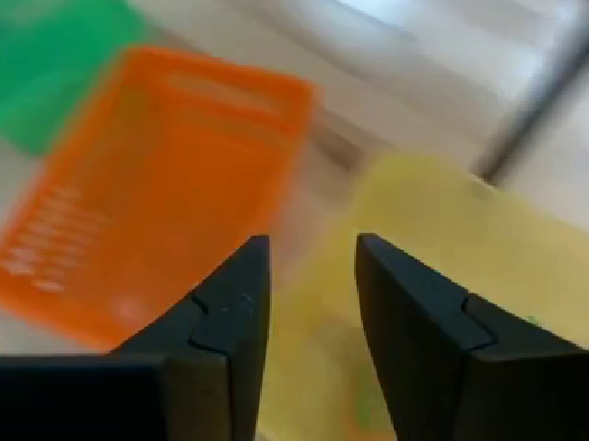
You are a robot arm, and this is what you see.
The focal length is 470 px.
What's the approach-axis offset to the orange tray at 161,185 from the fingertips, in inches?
6.4

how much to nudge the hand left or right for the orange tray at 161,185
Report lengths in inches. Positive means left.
3.2

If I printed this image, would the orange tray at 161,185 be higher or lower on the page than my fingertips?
higher

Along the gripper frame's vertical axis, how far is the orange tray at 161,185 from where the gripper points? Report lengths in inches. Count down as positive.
1.7

